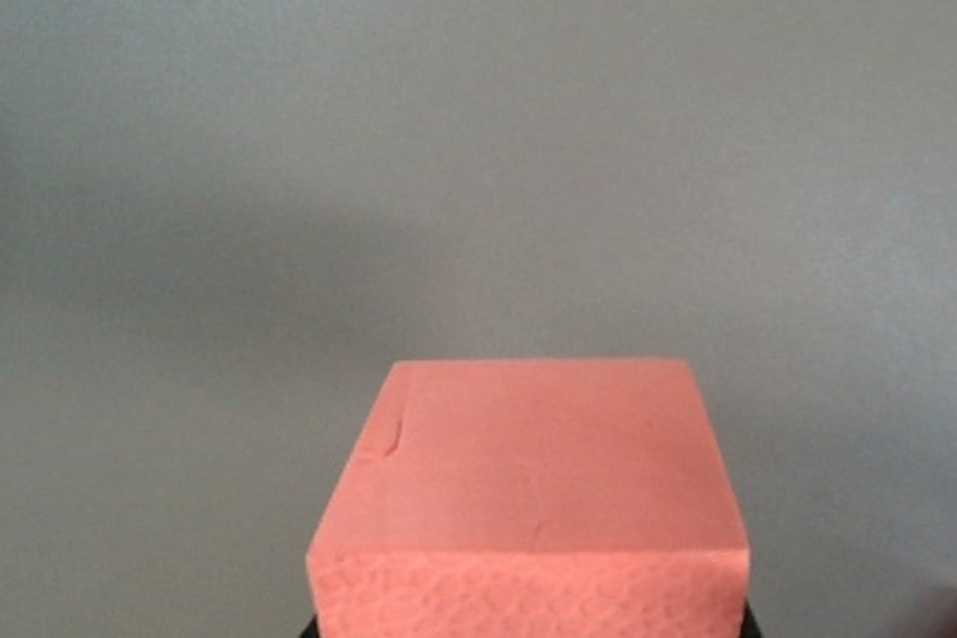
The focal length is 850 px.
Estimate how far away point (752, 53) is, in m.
0.323
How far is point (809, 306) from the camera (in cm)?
34.3
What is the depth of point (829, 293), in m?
0.343
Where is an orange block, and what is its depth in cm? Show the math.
Pixel: (529, 556)
Endpoints: (313, 591), (743, 591)
Span in the image = 743 - 313 = 430 px
Actual span ≈ 5.9 cm
Distance from the camera = focal length × actual span / span in the image = 850 × 5.9 / 430 = 11.7 cm
